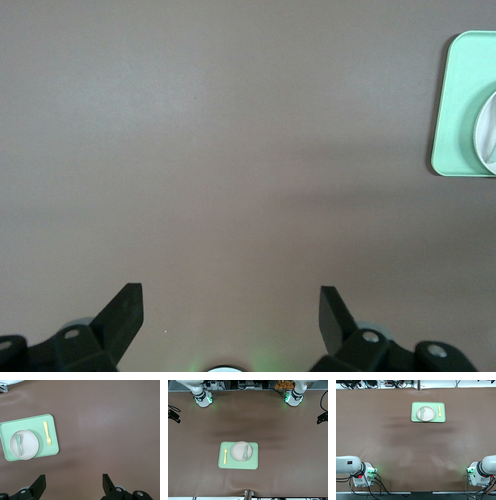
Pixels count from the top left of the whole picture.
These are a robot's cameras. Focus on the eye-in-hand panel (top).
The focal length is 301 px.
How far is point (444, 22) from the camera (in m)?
0.542
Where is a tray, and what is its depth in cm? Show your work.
Location: (458, 101)
Endpoints: (462, 175), (465, 32)
Size in the image = √((465 - 462)² + (175 - 32)²) = 143 px
Actual size ≈ 26.6 cm
Depth = focal length × actual size / size in the image = 301 × 26.6 / 143 = 56.0 cm
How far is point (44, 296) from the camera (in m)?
0.645
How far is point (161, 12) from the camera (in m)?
0.527
